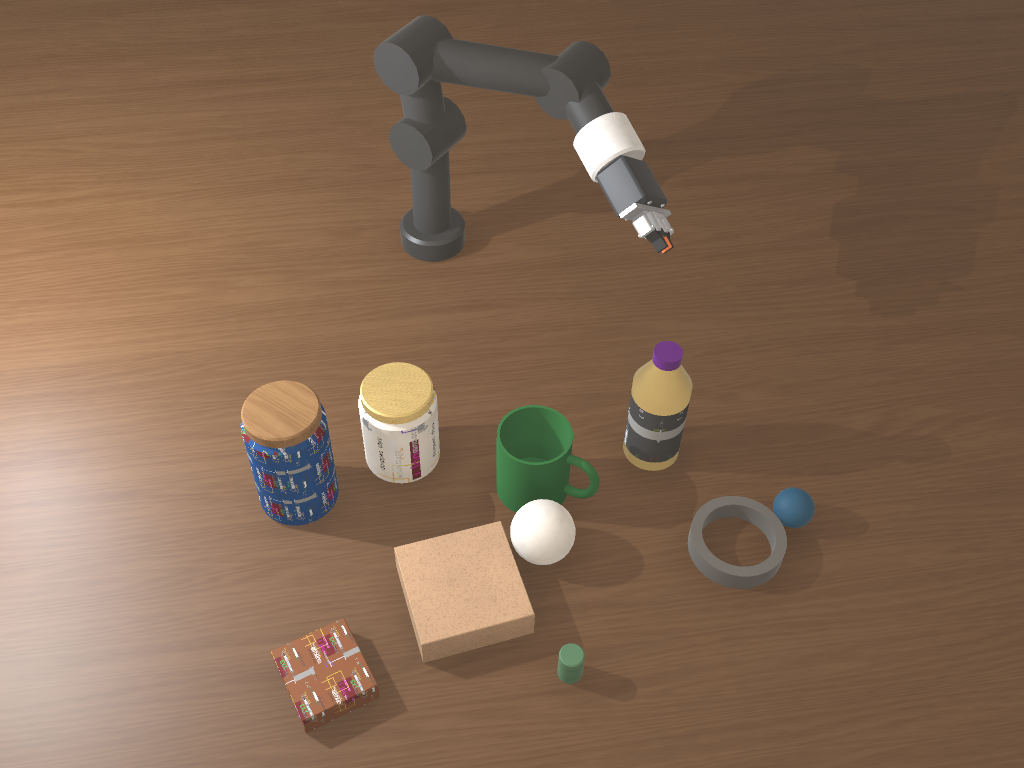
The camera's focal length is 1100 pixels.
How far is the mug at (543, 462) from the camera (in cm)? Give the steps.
Physical size ≈ 10.1 cm
Endpoints: (533, 405), (550, 499)
Apparent size = √((550 - 533)² + (499 - 405)²) = 96 px
Distance = focal length × physical size / apparent size = 1100 × 10.1 / 96 = 115.7 cm
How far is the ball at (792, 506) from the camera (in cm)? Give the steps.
Physical size ≈ 4.2 cm
Endpoints: (779, 493), (808, 522)
Apparent size = √((808 - 779)² + (522 - 493)²) = 41 px
Distance = focal length × physical size / apparent size = 1100 × 4.2 / 41 = 112.7 cm
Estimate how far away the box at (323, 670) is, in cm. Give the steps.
Physical size ≈ 8.4 cm
Endpoints: (306, 635), (344, 714)
Apparent size = √((344 - 306)² + (714 - 635)²) = 88 px
Distance = focal length × physical size / apparent size = 1100 × 8.4 / 88 = 105.0 cm
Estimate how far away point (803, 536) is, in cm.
116.4
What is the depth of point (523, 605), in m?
1.061
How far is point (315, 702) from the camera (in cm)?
100.5
